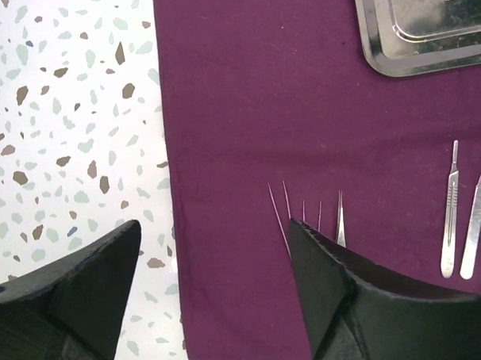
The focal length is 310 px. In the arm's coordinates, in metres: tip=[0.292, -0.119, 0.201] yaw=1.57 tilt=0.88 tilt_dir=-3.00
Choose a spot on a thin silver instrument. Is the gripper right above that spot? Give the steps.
Thin silver instrument: pixel (452, 201)
Where the gripper would land: (251, 200)
Offset right in the image ≈ 0.199 m
Offset up in the image ≈ 0.000 m
Image right, in the arm's axes = (cos(yaw), sin(yaw)) = (cos(1.57), sin(1.57)) = (0.001, 1.000)
Image up, in the arm's axes = (-sin(yaw), cos(yaw)) = (-1.000, 0.001)
Move = offset right × image right + offset up × image up = 0.199 × (0.001, 1.000) + 0.000 × (-1.000, 0.001) = (0.000, 0.199) m
Target = tip + move = (0.292, -0.119) + (0.000, 0.199) = (0.292, 0.080) m
Distance to move = √(0.000² + 0.199²) = 0.199 m
Lined up (within 0.02 m)? 0.199 ≥ 0.02, so no
